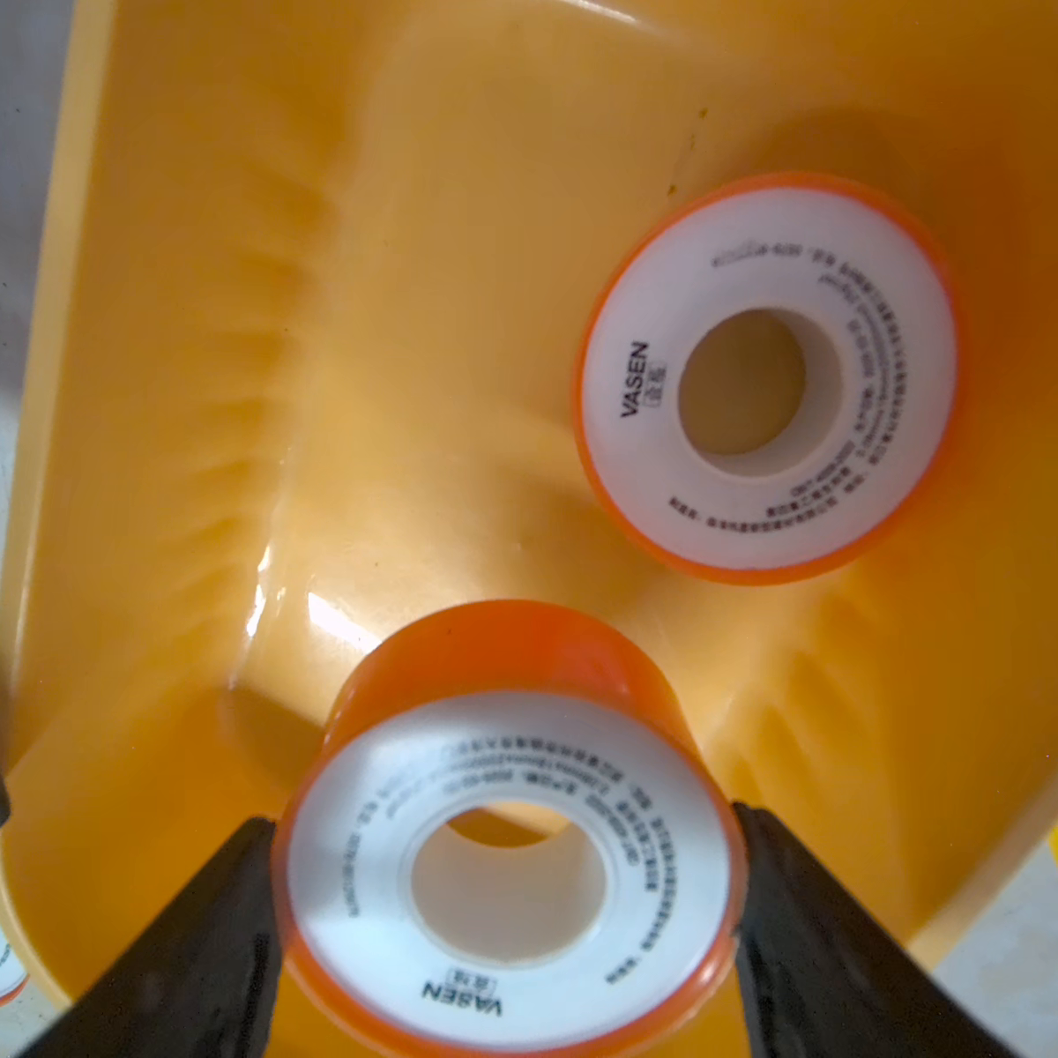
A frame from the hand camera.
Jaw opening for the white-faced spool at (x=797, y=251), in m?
0.072 metres

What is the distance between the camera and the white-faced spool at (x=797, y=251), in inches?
4.4 inches

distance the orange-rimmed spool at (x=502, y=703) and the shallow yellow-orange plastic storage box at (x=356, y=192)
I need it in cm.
11.2 centimetres

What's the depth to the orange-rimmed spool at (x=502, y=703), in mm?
89 millimetres

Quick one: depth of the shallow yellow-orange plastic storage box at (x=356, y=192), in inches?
5.4 inches

